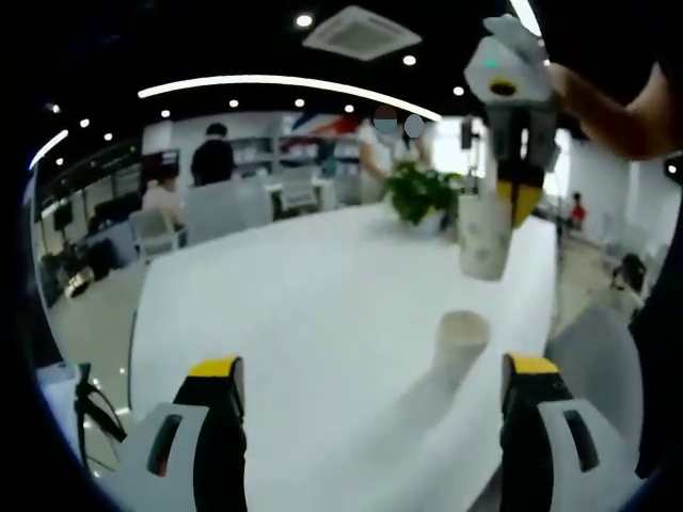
- Between pixel [332, 133] and pixel [316, 286], which is at greater depth?
- Pixel [332, 133]
- Distance between pixel [365, 227] and pixel [355, 290] please
No need to be exact.
- Approximately 53 centimeters
- Pixel [267, 345] and pixel [365, 227]: how much farther off is the second one? No need to be exact.
- Approximately 65 centimeters
